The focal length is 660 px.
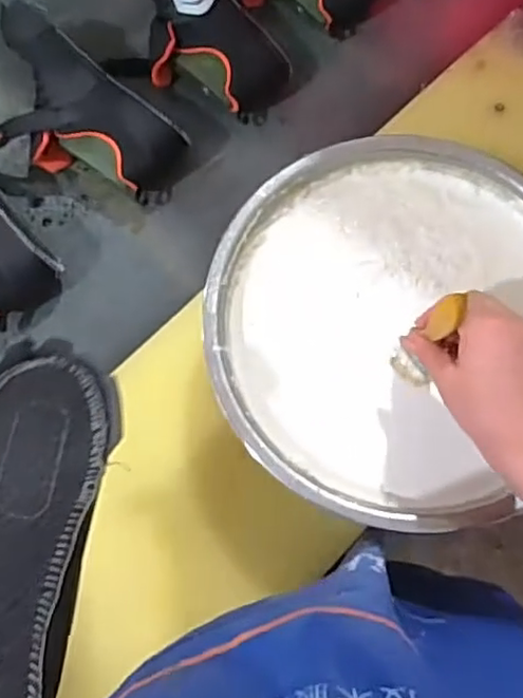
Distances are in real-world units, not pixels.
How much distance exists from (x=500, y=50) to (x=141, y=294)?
501 mm

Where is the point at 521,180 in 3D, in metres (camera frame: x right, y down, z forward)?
(0.242, -0.157, 0.599)

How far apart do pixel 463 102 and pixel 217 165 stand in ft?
0.944

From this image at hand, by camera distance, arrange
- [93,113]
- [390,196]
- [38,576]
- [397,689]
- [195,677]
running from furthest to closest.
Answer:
[93,113]
[390,196]
[38,576]
[195,677]
[397,689]

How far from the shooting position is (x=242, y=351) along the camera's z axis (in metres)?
0.571

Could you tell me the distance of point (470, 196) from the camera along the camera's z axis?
1.995 feet

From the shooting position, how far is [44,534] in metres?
0.386

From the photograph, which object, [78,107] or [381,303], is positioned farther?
[78,107]

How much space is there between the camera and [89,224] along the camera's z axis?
73.6cm

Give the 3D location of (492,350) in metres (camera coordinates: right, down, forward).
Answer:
(0.152, 0.000, 0.431)

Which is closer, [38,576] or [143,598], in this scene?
[38,576]

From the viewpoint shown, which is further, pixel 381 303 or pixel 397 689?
pixel 381 303

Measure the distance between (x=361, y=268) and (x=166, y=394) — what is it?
0.216 meters

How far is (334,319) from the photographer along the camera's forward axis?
0.581 metres

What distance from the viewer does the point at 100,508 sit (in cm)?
59.2

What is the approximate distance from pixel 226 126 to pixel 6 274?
30.0 centimetres

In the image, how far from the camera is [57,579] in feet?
1.249

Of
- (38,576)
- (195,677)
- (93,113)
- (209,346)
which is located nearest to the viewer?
(195,677)

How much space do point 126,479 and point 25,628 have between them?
24.1 centimetres

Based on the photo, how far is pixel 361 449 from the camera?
0.550m

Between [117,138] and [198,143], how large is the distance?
0.108 metres

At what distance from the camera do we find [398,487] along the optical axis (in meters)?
0.534

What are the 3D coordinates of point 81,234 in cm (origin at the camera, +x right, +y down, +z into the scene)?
(-20.0, -12.8, 73.4)
